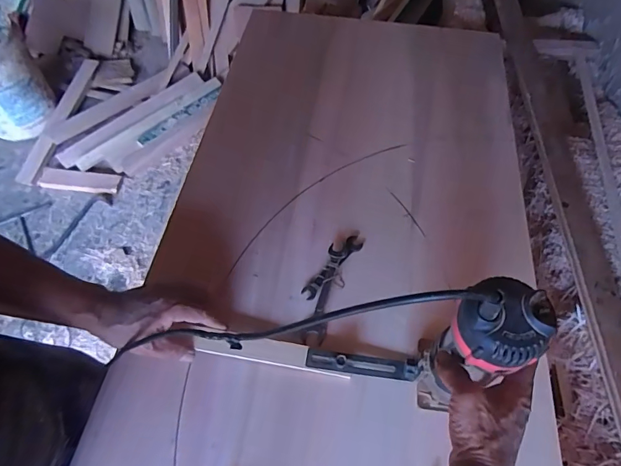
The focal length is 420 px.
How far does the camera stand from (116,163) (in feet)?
5.342

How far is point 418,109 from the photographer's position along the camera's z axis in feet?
2.597

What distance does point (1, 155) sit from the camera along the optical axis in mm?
1653

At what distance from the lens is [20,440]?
0.400 metres

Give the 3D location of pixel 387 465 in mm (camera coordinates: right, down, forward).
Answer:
(89, 264, 469)

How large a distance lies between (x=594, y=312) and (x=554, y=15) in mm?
871

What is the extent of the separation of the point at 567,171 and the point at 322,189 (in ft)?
1.560

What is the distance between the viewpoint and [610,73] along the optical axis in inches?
34.40

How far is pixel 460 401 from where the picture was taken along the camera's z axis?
13.60 inches

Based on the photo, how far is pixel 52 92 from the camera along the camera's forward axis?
1.707 meters

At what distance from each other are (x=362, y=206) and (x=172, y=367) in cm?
36.0

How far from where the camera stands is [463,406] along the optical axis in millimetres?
343

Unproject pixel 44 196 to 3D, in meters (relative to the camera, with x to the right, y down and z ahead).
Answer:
(-0.939, -0.129, 1.570)

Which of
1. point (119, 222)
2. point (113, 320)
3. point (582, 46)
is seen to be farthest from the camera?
point (119, 222)

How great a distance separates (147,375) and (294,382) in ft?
0.590

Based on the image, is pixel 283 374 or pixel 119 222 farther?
pixel 119 222

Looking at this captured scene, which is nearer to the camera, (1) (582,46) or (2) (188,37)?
(1) (582,46)

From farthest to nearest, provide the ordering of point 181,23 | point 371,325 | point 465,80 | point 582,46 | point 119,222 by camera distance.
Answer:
point 181,23, point 119,222, point 582,46, point 465,80, point 371,325

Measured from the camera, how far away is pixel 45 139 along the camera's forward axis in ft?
5.390

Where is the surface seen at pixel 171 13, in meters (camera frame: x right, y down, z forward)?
(-0.599, -0.956, 1.871)

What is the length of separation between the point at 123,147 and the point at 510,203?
1.461 m

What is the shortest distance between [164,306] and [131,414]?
0.444 ft

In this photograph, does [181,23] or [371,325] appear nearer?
[371,325]
